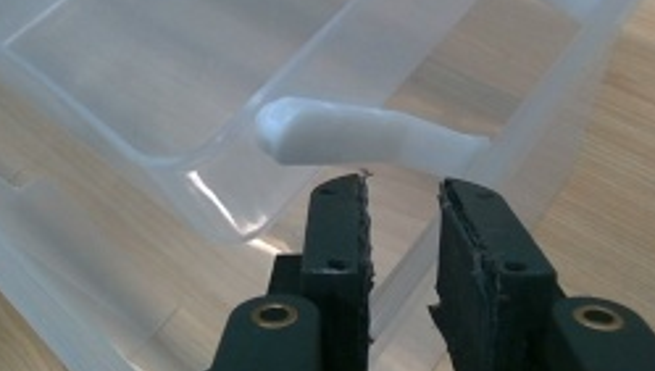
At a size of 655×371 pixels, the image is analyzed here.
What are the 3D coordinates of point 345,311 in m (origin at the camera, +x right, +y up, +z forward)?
(0.003, -0.017, 0.076)

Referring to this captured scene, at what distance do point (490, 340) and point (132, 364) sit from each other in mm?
176

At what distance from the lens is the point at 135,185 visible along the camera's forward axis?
0.856 ft

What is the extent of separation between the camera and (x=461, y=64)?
0.869 ft

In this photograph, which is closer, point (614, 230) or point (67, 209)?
point (614, 230)

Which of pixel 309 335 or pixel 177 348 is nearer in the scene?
pixel 309 335

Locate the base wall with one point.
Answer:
(530, 151)

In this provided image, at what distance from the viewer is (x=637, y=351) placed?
63mm

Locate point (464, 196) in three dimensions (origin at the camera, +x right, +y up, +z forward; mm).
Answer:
(23, -2, 96)

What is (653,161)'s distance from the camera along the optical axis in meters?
0.223

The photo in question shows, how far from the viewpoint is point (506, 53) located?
26.4 centimetres

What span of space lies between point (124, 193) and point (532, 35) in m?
0.203

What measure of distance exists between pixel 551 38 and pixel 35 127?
0.261 m

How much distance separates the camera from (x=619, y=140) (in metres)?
0.232

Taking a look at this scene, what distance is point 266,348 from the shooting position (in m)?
0.065

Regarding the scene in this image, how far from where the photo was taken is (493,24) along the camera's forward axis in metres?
0.275

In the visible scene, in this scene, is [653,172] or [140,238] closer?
[653,172]

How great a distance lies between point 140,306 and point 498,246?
182 millimetres
